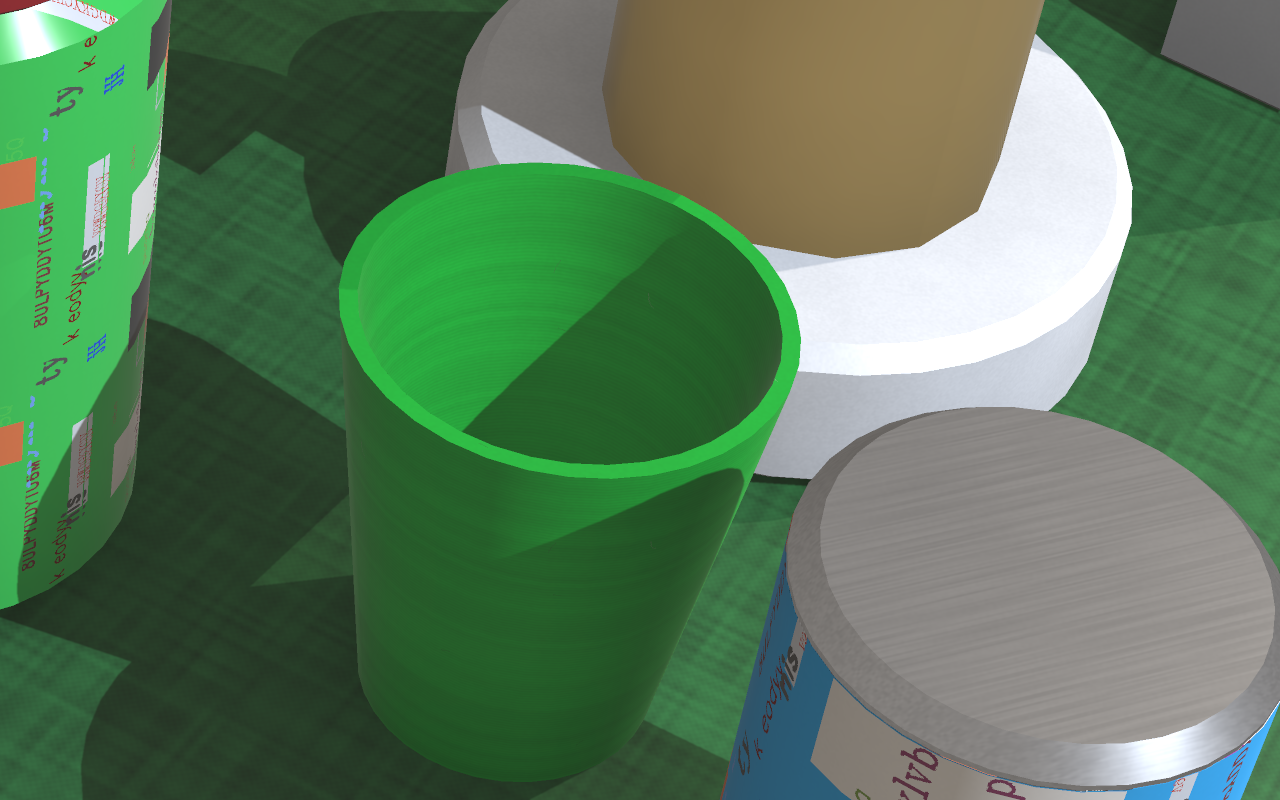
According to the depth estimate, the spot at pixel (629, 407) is 24.5 inches from the camera.
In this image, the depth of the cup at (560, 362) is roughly 24.4 inches.
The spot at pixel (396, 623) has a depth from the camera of 23.3 inches.
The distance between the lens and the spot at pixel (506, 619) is 22.7 inches.
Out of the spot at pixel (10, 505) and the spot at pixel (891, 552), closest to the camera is the spot at pixel (891, 552).
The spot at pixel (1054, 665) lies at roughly 19.6 inches from the camera.
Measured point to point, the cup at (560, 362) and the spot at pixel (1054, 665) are 5.8 inches apart.
